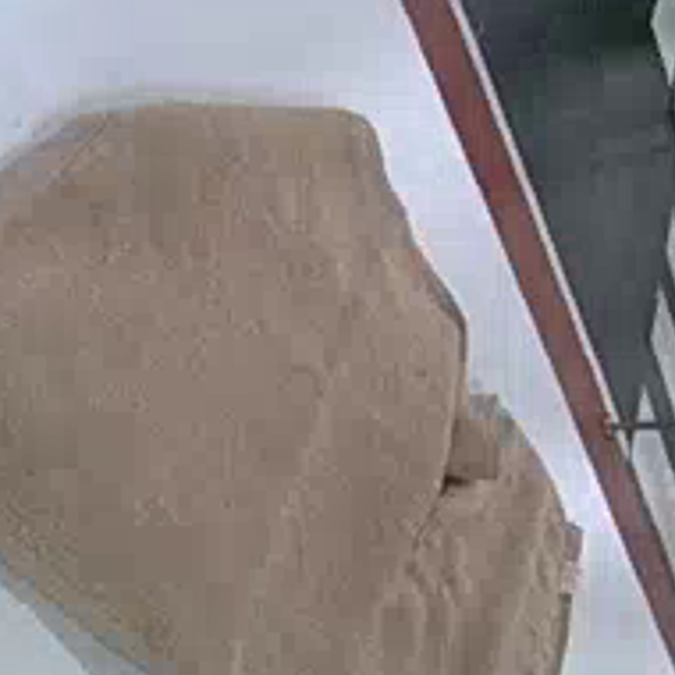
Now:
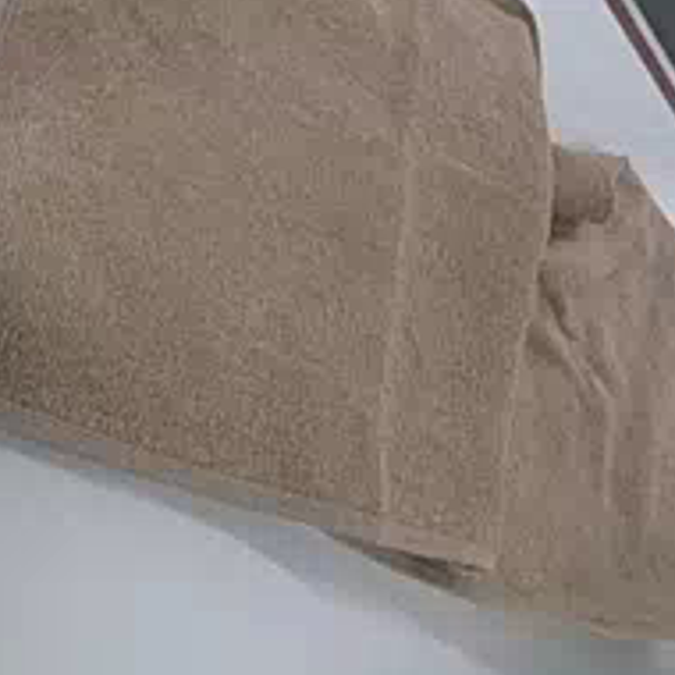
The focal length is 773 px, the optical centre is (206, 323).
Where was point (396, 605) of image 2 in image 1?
out of view
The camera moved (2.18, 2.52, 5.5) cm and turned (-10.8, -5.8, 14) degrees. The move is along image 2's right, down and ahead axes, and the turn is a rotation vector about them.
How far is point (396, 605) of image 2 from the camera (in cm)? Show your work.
In image 1: out of view, so can't triangulate
Depth by eye ~ 31.1 cm
